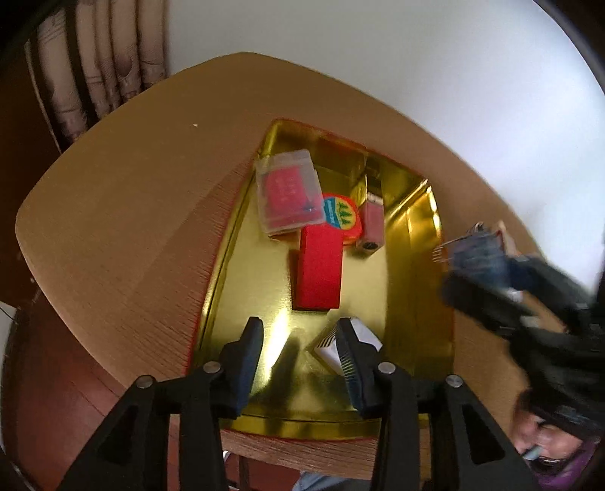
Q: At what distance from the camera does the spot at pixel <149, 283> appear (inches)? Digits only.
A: 6
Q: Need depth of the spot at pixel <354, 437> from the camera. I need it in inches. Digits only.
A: 4
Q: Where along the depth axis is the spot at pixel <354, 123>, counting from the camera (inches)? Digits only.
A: 13
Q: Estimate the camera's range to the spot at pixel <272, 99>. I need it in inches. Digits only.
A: 12
